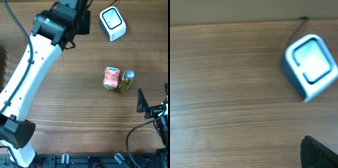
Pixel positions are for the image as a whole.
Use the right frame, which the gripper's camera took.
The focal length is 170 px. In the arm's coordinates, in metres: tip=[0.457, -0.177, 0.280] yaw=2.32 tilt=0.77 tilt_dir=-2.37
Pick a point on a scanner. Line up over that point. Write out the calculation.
Scanner: pixel (310, 67)
Spot straight below the gripper: (235, 142)
Offset right in the image ~ 0.152 m
Offset up in the image ~ 0.149 m
Image right, in the arm's axes = (cos(yaw), sin(yaw)) = (cos(2.32), sin(2.32)) = (-0.681, 0.732)
Image up, in the arm's axes = (-sin(yaw), cos(yaw)) = (-0.732, -0.681)
Move = offset right * image right + offset up * image up = 0.152 * (-0.681, 0.732) + 0.149 * (-0.732, -0.681) = (-0.213, 0.010) m
Target = tip + move = (0.457, -0.177) + (-0.213, 0.010) = (0.244, -0.167) m
Distance to move = sqrt((-0.213)**2 + 0.010**2) = 0.213 m
Lined up already (within 0.02 m)? 0.213 >= 0.02, so no
